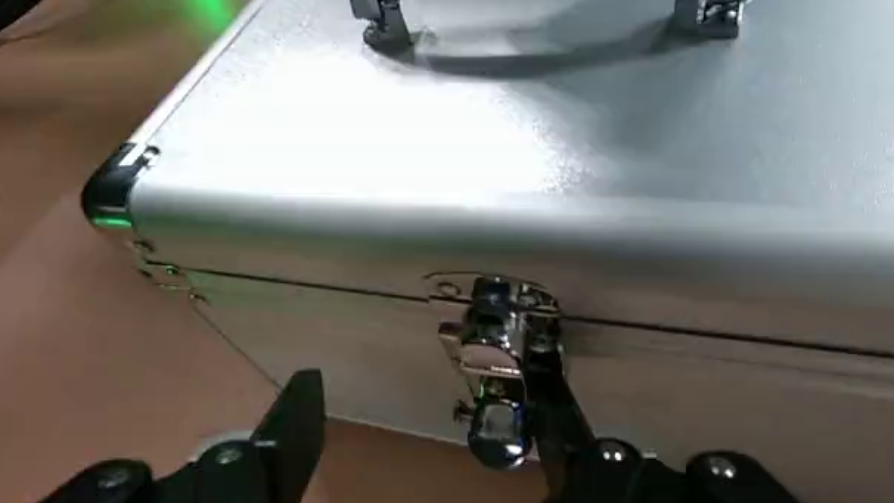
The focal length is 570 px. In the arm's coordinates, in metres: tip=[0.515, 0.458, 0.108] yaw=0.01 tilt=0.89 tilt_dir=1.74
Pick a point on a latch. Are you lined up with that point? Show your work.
Latch: at (497, 351)
Spot straight below the gripper: (494, 498)
Gap right in the picture ≈ 0.022 m
Gap up in the picture ≈ -0.002 m
Picture right, in the arm's axes = (cos(yaw), sin(yaw)) = (cos(0.01), sin(0.01)) = (1.000, 0.010)
Picture up, in the arm's axes = (-sin(yaw), cos(yaw)) = (-0.010, 1.000)
Move = gap right × picture right + gap up × picture up = 0.022 × (1.000, 0.010) + (-0.002) × (-0.010, 1.000) = (0.022, -0.002) m
Goal = tip + move = (0.515, 0.458) + (0.022, -0.002) = (0.537, 0.456) m
Distance to move = √(0.022² + (-0.002)²) = 0.022 m
Lined up (within 0.02 m)? 0.022 ≥ 0.02, so no
